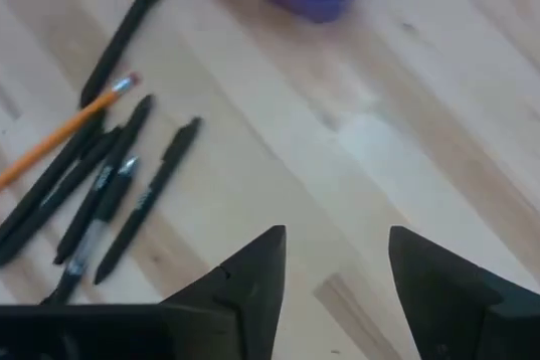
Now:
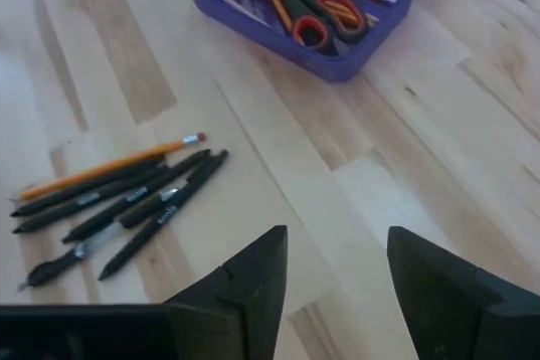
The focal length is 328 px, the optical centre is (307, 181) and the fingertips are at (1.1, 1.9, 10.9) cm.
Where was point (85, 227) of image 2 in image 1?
[70, 239]
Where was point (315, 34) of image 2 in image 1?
out of view
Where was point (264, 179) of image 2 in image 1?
[255, 147]
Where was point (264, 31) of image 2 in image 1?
out of view
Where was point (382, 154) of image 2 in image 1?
[384, 107]
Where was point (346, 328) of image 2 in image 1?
[371, 293]
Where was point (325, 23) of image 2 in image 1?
out of view
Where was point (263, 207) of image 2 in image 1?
[261, 179]
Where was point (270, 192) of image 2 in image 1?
[265, 161]
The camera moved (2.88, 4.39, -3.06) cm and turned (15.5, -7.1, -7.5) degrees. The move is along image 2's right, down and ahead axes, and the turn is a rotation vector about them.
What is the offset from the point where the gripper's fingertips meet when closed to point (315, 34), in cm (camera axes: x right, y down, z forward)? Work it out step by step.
Match in image 1: out of view, so can't triangulate
Depth by eye ≈ 30.4 cm
Right of the camera = (x − centre x) × depth ÷ focal length = (315 − 307) × 30.4 ÷ 328 = 0.7 cm
Down from the camera = (y − centre y) × depth ÷ focal length = (34 − 181) × 30.4 ÷ 328 = -13.6 cm
Offset = (right, down, depth) − fingertips = (0.7, -13.6, 30.4) − (1.1, 1.9, 10.9) = (-0.4, -15.5, 19.5) cm
Would the fingertips close on that exact spot? no
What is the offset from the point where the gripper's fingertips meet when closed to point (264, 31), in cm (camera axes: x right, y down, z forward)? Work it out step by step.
Match in image 1: out of view, so can't triangulate
Depth by eye ≈ 31.3 cm
Right of the camera = (x − centre x) × depth ÷ focal length = (264 − 307) × 31.3 ÷ 328 = -4.1 cm
Down from the camera = (y − centre y) × depth ÷ focal length = (31 − 181) × 31.3 ÷ 328 = -14.3 cm
Offset = (right, down, depth) − fingertips = (-4.1, -14.3, 31.3) − (1.1, 1.9, 10.9) = (-5.2, -16.2, 20.4) cm
Would the fingertips close on that exact spot? no
